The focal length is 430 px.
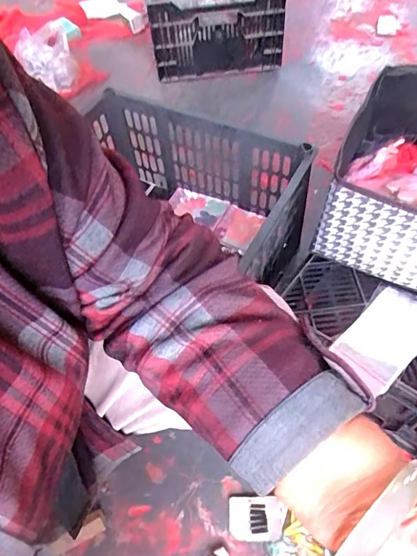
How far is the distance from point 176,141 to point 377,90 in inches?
16.51

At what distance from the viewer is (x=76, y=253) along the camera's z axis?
0.834ft

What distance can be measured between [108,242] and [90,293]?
0.04 meters

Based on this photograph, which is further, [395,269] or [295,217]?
[295,217]

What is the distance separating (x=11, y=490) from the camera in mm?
226

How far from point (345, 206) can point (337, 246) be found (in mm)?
96

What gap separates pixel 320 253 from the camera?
73.6cm

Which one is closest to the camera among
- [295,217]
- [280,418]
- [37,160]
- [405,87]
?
[37,160]

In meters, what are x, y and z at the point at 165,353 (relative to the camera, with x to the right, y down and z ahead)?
(-0.027, 0.048, 0.272)

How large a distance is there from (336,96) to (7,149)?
4.575 ft

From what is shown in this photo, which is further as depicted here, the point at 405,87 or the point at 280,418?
the point at 405,87

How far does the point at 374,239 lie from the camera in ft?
2.07

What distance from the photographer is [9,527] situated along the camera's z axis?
8.85 inches

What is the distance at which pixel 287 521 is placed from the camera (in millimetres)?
650

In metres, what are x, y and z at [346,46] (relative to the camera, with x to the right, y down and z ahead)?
(0.494, -0.825, 1.577)

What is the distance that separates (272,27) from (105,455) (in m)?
1.46

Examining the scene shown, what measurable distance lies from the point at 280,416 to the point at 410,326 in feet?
1.68

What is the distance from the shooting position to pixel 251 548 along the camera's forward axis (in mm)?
660

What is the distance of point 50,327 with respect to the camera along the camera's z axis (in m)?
0.27

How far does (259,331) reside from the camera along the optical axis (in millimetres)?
263

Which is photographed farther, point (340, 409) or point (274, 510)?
point (274, 510)

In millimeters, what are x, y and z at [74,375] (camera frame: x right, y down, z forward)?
(-91, 66, 290)

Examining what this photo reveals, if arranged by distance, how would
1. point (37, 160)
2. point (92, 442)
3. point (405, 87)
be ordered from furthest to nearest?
point (405, 87) → point (92, 442) → point (37, 160)
